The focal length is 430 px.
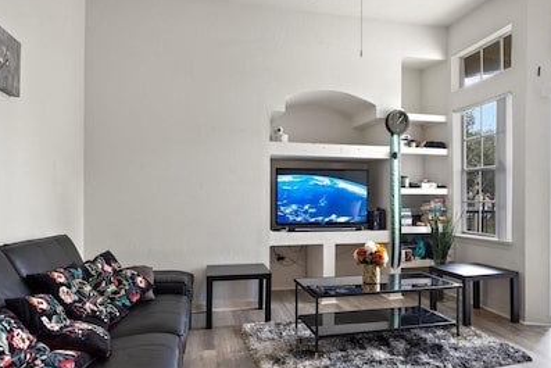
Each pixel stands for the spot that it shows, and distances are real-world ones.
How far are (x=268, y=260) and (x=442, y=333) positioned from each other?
195 cm

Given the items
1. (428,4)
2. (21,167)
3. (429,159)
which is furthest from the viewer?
(429,159)

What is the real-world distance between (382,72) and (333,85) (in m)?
0.63

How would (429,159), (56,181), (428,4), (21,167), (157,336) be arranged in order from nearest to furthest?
(157,336) → (21,167) → (56,181) → (428,4) → (429,159)

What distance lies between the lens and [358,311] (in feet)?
11.5

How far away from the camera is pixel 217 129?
4635 mm

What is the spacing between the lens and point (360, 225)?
5.05 meters

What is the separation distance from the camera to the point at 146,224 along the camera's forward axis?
444 cm

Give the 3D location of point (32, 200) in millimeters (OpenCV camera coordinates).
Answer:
(-1579, 119, 3027)

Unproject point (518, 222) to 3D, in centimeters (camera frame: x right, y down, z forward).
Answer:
(232, 37, 392)

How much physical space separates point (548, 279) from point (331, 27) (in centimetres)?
345

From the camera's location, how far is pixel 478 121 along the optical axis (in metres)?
4.75

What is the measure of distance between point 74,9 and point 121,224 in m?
1.95

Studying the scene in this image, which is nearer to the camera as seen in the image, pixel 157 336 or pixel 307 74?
pixel 157 336

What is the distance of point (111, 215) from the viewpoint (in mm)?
4386

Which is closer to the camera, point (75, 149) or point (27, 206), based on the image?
point (27, 206)

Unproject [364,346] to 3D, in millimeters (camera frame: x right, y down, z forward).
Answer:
(674, 1228, 3163)

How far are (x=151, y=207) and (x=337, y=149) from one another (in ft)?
6.72

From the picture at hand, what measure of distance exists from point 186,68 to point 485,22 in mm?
3157

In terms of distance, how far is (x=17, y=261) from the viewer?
2.32 m

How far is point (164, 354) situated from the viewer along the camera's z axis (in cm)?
202

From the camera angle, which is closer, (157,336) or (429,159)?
(157,336)

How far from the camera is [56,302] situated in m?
2.13
